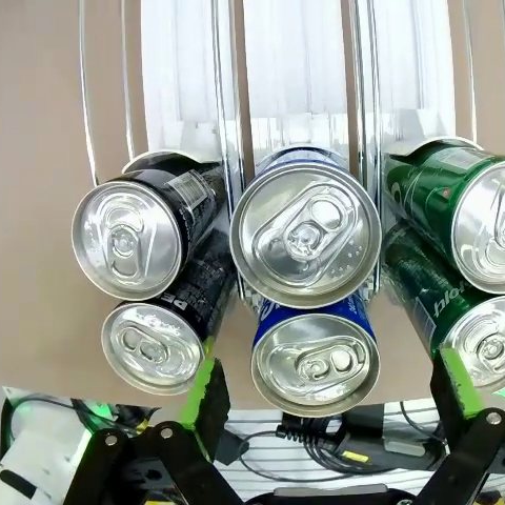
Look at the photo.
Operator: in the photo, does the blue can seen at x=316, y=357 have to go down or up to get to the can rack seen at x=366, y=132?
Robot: Up.
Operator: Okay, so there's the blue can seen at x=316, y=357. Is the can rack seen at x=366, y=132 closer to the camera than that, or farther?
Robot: Farther.
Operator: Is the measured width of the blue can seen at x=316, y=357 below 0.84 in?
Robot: No.
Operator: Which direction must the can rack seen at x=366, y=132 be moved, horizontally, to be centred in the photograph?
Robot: Left.
